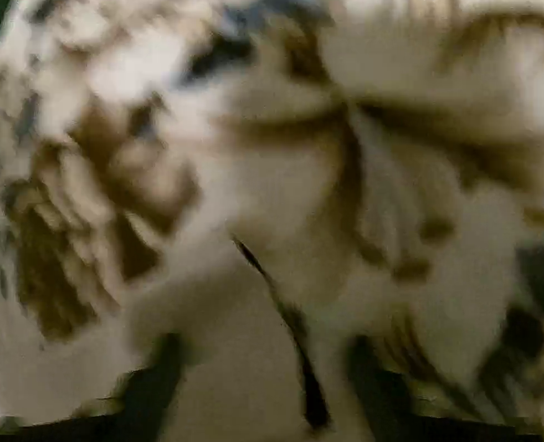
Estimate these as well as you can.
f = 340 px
### Distance of point column 209, row 425 from the lens?
Its depth is about 12.3 cm.

### Check the photo: how much farther is point column 230, row 402 than point column 391, row 383?
Roughly 3.5 cm farther from the camera.

### How far is point column 229, row 431 from me, looking through this camera?
I'd say 12.0 cm.

### Between point column 240, row 259 and point column 399, row 284, what's closest to the camera?
The closer one is point column 399, row 284.

### For this image, determine the depth of point column 304, row 430.
Roughly 10.8 cm.

### Find the distance between point column 304, row 430 and point column 209, row 425.
I'd say 4.2 cm.

